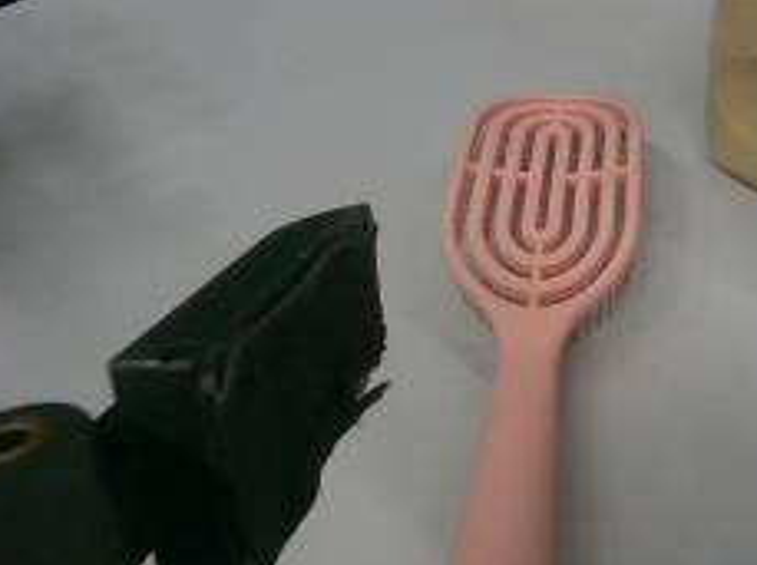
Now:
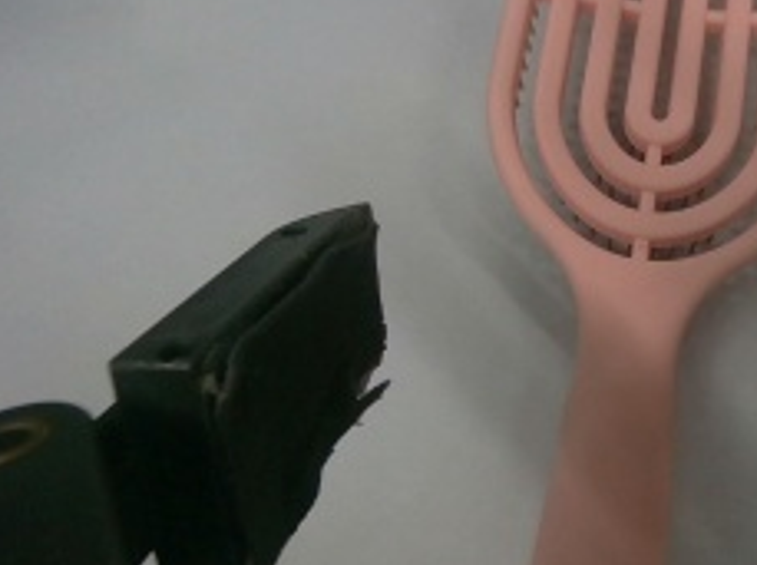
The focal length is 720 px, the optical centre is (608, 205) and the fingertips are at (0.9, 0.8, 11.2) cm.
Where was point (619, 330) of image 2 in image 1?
[522, 352]
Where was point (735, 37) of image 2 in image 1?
[582, 185]
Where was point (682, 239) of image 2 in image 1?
[558, 293]
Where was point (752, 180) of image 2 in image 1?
[594, 254]
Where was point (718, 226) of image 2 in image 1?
[578, 282]
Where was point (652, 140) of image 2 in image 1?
[537, 241]
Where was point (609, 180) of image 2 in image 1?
[513, 265]
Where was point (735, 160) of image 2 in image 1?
[584, 246]
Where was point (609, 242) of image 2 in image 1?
[515, 299]
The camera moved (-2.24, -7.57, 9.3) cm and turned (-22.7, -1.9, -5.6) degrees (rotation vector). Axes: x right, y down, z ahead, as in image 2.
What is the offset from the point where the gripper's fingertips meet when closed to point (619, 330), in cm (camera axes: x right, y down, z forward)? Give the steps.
Match in image 1: (522, 352)
Lens distortion: small
With the camera's turn undone = (522, 352) rotated by (22.7, 1.9, 5.6) degrees = (547, 55)
Shift in y = 55 - 330 = -275 px
Pixels from centre = 55 - 205 = -150 px
Depth = (focal length · move down - pixels from centre · move ahead) / shift = (720 · (-7.57) - (-150) · 9.3) / (-275) = (-5450.4 - (-1395)) / (-275) = -4055.4 / (-275) = 14.7 cm
Right of the camera = (x - centre x) · depth / focal length = (619 - 608) · 14.7 / 720 = 0.2 cm
Down from the camera = (y - centre y) · depth / focal length = (330 - 205) · 14.7 / 720 = 2.6 cm
From the fingertips = (right, down, depth) - fingertips = (0.2, 2.6, 14.7) - (0.9, 0.8, 11.2) = (-0.7, 1.8, 3.5) cm
If I closed now, would that point be between the fingertips? no
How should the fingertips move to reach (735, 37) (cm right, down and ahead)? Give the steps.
Match in image 1: (582, 185)
Lens distortion: small
With the camera's turn undone = (582, 185) rotated by (22.7, 1.9, 5.6) degrees = (622, -121)
Shift in y = -121 - 37 = -158 px
Pixels from centre = -121 - 205 = -326 px
Depth = (focal length · move down - pixels from centre · move ahead) / shift = (720 · (-7.57) - (-326) · 9.3) / (-158) = (-5450.4 - (-3031.8)) / (-158) = -2418.6 / (-158) = 15.3 cm
Right of the camera = (x - centre x) · depth / focal length = (735 - 608) · 15.3 / 720 = 2.7 cm
Down from the camera = (y - centre y) · depth / focal length = (37 - 205) · 15.3 / 720 = -3.6 cm
From the fingertips = (right, down, depth) - fingertips = (2.7, -3.6, 15.3) - (0.9, 0.8, 11.2) = (1.8, -4.4, 4.1) cm
If I closed now, would that point be between the fingertips? no
